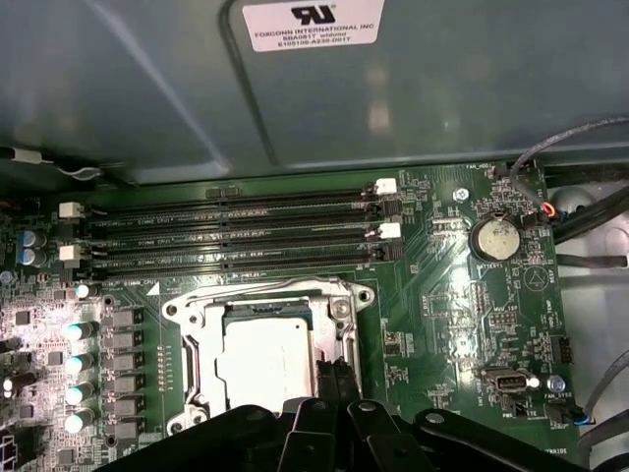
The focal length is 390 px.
Width of the coin battery please. (in m) -> 0.024 metres
What's the straight distance from the cpu cover @ x=202, y=333 over to the coin battery @ x=497, y=237, in m? -> 0.148 metres
